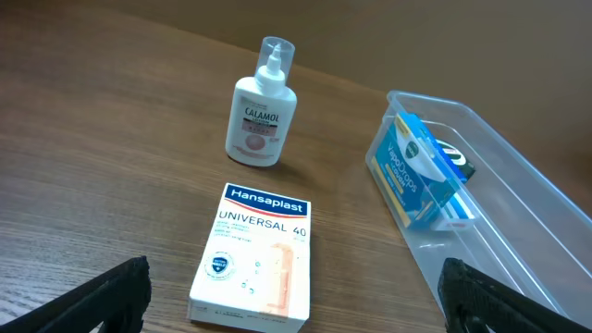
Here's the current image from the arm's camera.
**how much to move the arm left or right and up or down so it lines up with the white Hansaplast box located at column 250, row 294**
About 3.1 cm to the left and 9.5 cm down.

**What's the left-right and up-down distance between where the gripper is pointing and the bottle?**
The offset is 3.1 cm to the left and 0.3 cm up.

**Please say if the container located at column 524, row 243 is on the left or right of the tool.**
My answer: right.

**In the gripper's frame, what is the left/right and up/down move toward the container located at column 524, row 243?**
Aligning the claw with the container located at column 524, row 243 in the tool frame takes 23.3 cm to the right and 13.1 cm down.

